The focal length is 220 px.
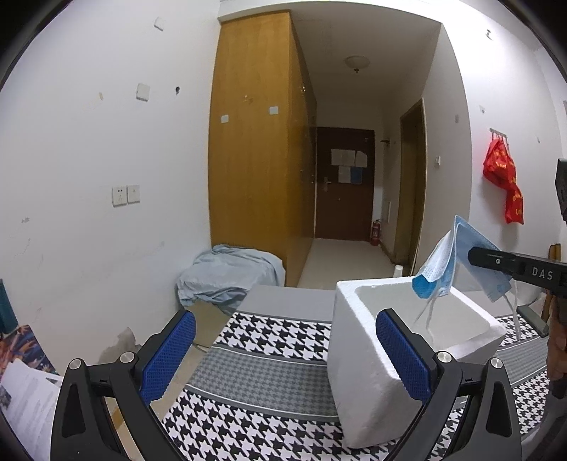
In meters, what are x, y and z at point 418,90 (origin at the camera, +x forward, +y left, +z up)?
(1.547, -1.425, 1.667)

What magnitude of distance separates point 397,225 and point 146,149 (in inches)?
112.97

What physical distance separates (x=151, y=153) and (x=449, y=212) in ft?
6.684

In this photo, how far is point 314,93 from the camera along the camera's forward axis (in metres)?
2.974

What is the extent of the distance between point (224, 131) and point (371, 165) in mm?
2937

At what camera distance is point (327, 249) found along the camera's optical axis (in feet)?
11.219

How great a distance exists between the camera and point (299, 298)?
558 millimetres

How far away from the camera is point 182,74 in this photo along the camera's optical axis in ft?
3.045

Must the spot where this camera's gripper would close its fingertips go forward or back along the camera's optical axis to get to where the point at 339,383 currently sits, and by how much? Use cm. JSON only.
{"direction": "forward", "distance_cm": 11.1}

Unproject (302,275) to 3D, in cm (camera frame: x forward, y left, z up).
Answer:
(249.2, -19.8, -32.3)

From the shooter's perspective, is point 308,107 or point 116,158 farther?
point 308,107

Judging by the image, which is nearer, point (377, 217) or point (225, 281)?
point (225, 281)

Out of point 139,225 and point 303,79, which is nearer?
point 139,225

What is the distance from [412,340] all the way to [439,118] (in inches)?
83.10

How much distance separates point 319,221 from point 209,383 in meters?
3.800

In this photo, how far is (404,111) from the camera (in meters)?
2.078

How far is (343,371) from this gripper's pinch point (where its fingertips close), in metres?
0.170

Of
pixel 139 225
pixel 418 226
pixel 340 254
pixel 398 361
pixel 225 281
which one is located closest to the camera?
pixel 398 361

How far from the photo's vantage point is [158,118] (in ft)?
2.870

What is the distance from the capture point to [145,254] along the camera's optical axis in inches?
37.30

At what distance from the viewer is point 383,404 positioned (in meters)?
0.135

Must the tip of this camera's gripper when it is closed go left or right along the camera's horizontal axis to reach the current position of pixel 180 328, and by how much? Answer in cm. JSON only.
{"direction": "left", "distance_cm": 5.1}

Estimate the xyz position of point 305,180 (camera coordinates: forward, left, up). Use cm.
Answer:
(235.1, -22.4, 73.6)

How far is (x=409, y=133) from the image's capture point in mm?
2178

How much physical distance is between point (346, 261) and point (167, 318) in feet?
7.830

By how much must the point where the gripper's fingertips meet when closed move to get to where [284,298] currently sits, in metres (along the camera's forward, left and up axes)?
(0.428, 0.003, -0.100)

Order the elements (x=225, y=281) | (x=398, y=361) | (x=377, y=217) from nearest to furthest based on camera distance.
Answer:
(x=398, y=361) < (x=225, y=281) < (x=377, y=217)
